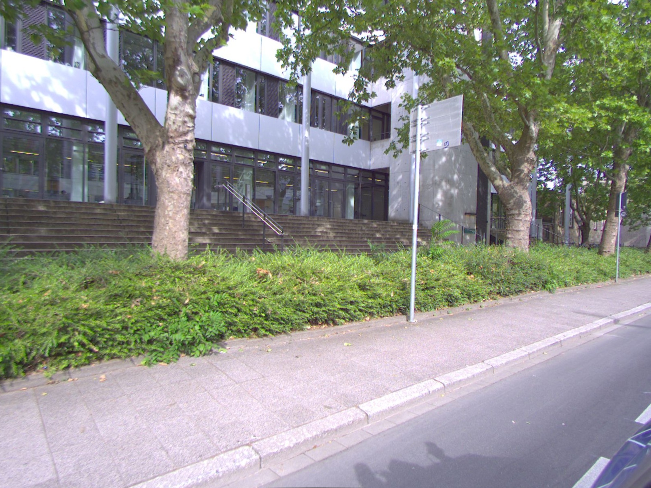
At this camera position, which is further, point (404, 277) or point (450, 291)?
point (450, 291)

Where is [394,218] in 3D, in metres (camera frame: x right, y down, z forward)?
(4.02, -1.41, 23.60)

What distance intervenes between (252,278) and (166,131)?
212 cm

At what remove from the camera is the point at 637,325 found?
7.72 metres

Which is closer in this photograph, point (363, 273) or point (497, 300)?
point (363, 273)

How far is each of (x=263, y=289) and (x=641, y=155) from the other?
23.6m

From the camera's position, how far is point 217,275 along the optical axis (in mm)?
5005

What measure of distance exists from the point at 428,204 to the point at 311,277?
56.3 feet

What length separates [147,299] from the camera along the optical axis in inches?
167

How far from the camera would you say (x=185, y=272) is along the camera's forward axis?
491 cm

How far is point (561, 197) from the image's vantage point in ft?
148

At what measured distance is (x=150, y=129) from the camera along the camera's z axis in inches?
193

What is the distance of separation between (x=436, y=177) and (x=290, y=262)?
1743 centimetres

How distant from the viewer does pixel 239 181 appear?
2062cm

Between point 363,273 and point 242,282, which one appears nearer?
point 242,282

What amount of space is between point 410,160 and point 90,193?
15912mm

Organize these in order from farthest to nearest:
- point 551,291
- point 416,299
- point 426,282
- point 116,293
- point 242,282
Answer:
point 551,291, point 426,282, point 416,299, point 242,282, point 116,293

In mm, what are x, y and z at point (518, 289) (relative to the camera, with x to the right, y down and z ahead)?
(4626, 1053, 9775)

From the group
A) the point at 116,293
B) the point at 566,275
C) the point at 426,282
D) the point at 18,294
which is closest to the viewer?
the point at 18,294

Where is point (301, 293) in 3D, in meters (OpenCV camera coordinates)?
(-0.34, 0.67, 5.73)

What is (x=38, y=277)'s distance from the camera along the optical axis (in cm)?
411

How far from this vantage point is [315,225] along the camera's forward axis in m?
15.7

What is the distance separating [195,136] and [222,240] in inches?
291
